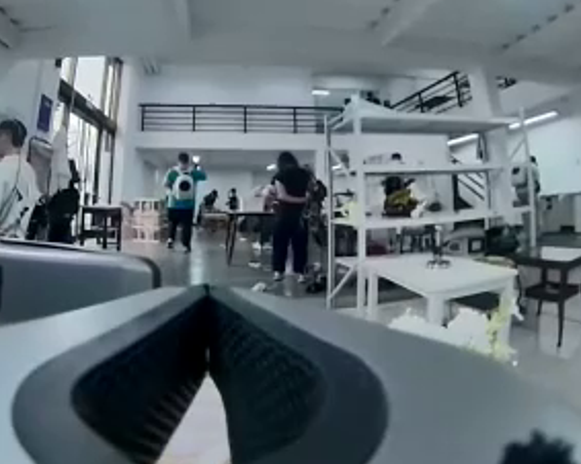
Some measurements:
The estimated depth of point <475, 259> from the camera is two hundred eighty-seven centimetres.
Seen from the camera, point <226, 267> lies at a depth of four hundred four centimetres.
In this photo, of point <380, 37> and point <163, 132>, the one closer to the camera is point <380, 37>.
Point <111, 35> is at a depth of two hundred twenty centimetres.
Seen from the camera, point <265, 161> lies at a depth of four hundred ninety-six centimetres.
